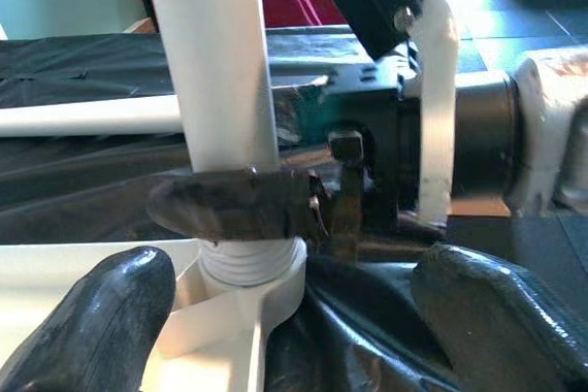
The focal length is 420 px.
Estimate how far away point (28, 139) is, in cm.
42.2
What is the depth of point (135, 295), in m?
0.078
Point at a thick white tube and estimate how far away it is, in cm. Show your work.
Pixel: (132, 116)
Endpoints: (68, 103), (69, 134)
Apparent size = sqrt((69 - 68)**2 + (134 - 103)**2) = 31 px
Actual size ~ 3.1 cm
Distance from the camera = focal length * actual size / apparent size = 420 * 3.1 / 31 = 42.0 cm
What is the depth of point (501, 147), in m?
0.151
